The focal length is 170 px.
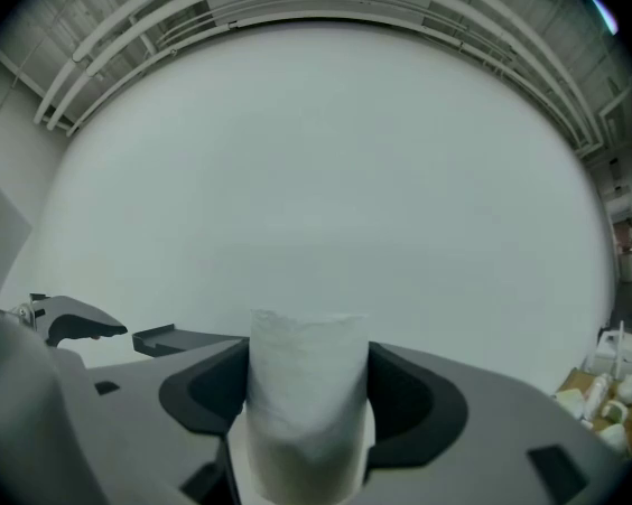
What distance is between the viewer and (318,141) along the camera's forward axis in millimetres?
290

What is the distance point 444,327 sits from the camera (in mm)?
231

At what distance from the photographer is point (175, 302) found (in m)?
0.235

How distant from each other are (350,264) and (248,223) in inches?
6.82

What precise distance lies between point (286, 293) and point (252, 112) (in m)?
0.408

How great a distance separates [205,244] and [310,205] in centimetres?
18.9

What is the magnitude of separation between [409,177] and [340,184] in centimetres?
13.4

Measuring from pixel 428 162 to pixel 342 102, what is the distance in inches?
9.24

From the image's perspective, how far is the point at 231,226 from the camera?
0.848ft

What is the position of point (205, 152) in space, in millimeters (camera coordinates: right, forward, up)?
(-233, 292, 217)

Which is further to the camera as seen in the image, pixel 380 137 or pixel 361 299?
pixel 380 137

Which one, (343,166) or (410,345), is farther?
(343,166)

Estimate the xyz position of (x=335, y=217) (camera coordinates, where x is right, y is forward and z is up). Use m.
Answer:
(0.031, 0.261, 0.054)

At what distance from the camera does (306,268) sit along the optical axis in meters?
0.246

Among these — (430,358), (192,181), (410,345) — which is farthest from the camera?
(192,181)

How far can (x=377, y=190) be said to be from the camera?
0.271m

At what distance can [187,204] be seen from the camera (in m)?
0.268

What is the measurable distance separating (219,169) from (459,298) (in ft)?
1.641

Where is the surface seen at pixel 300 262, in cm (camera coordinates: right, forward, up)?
(-2.2, 24.8, -1.5)

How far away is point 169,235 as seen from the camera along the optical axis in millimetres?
257

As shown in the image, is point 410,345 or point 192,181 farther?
point 192,181

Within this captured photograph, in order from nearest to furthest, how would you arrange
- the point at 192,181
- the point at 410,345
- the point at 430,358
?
the point at 430,358 → the point at 410,345 → the point at 192,181

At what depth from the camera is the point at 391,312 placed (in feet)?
0.773
